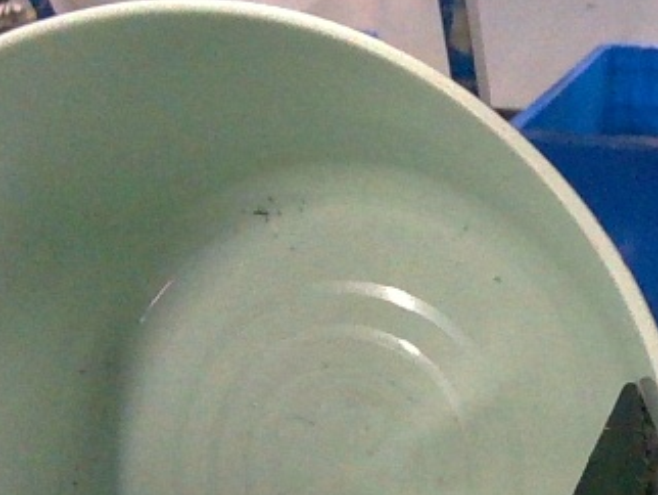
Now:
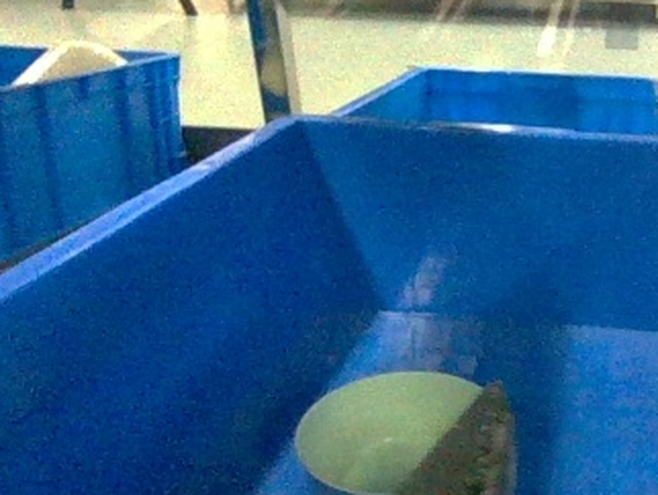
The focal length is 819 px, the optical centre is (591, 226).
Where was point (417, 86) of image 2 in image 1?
[600, 68]
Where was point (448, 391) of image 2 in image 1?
hidden
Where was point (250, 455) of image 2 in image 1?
hidden
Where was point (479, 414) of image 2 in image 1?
on the gripper
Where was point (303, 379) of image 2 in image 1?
hidden
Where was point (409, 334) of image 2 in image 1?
hidden
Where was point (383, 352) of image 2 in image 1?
hidden
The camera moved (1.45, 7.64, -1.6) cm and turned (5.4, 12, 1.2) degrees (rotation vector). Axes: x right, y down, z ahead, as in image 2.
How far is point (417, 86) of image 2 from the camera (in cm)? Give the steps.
Same point in image 1: (600, 68)
Lens distortion: small
Without the rotation = (600, 68) rotated by (-5.4, -12, -1.2) degrees = (425, 146)
Parallax in y = 146 − 86 = 60 px
Pixels from centre = 146 − 226 = -80 px
Depth = (focal length × move down − pixels from centre × move ahead) ÷ parallax = (819 × 7.64 − (-80) × (-1.6)) ÷ 60 = (6257.16 − 128) ÷ 60 = 6129.16 ÷ 60 = 102.2 cm
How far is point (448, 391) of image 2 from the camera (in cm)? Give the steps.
Same point in image 1: hidden, so can't triangulate
Depth ≈ 52.6 cm
